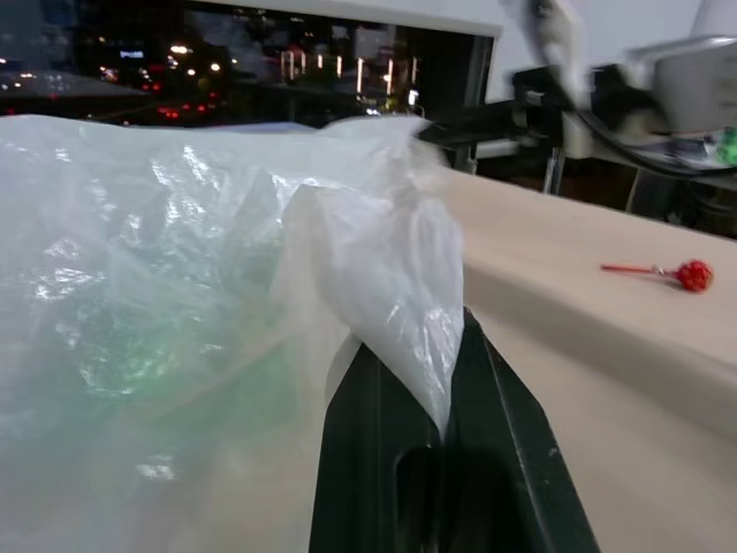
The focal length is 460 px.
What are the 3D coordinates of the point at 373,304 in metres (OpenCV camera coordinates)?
(0.001, 0.004, 0.068)

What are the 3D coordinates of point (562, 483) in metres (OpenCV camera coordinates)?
(0.023, 0.024, 0.053)

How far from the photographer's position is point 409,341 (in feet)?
0.207

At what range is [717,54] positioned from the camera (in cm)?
23.3

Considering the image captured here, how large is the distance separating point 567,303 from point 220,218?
30.2 centimetres

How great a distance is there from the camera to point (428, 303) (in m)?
0.068

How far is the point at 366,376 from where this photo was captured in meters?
0.063

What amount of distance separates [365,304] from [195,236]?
2.57 inches

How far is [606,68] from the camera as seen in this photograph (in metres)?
0.255

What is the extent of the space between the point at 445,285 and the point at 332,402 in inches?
1.02

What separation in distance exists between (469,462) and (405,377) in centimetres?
1.3

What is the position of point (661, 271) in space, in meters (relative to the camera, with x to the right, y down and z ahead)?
(0.268, -0.007, 0.411)

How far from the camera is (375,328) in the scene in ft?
0.215

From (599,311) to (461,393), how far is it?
324 millimetres

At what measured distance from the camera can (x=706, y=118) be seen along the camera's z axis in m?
0.242

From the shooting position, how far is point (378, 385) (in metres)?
0.061

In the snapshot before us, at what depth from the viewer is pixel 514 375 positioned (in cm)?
6.5
